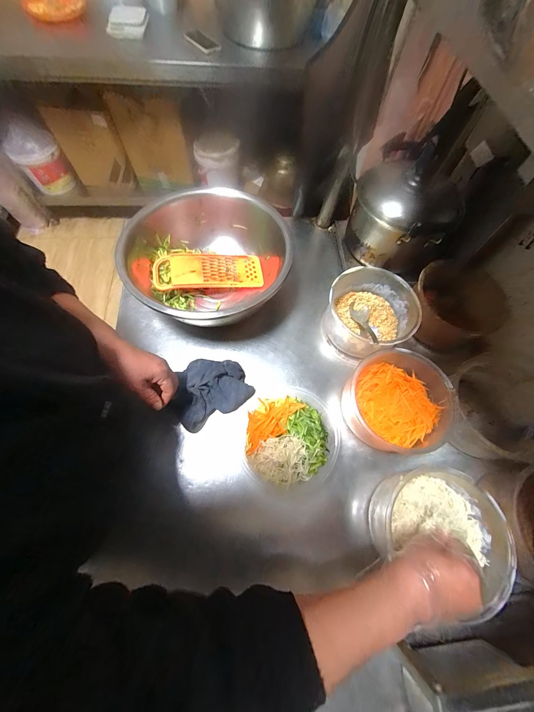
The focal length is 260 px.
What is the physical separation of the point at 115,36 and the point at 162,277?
131.5 cm

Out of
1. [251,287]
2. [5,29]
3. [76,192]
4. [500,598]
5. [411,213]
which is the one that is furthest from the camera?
[76,192]

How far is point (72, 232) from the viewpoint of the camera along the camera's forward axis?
1.701m

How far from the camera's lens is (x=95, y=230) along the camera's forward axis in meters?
1.724

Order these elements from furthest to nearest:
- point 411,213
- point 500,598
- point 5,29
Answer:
point 5,29 → point 411,213 → point 500,598

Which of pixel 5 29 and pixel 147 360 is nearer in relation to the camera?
pixel 147 360

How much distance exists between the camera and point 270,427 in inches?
17.16

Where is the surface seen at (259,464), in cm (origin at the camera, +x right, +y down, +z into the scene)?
(-1.0, 17.3, 41.2)

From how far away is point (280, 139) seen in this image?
1.264 metres

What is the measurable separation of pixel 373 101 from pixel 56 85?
153.4cm

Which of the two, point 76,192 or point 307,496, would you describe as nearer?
point 307,496

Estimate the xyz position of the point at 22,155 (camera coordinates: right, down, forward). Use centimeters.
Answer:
(-126.7, -103.9, 139.4)

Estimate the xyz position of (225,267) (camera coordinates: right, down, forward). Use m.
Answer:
(-0.094, -0.199, 0.603)

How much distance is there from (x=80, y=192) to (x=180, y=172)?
64.2cm

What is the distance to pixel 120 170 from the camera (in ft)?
4.938

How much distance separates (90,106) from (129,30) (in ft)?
1.169

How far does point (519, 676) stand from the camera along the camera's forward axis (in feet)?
0.859

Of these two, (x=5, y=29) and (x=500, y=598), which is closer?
(x=500, y=598)

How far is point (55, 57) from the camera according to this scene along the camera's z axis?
118.9cm

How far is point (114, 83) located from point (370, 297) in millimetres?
1564

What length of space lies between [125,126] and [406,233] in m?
1.553

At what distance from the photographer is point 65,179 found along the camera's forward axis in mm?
1517

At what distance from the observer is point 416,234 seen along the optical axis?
0.489 m
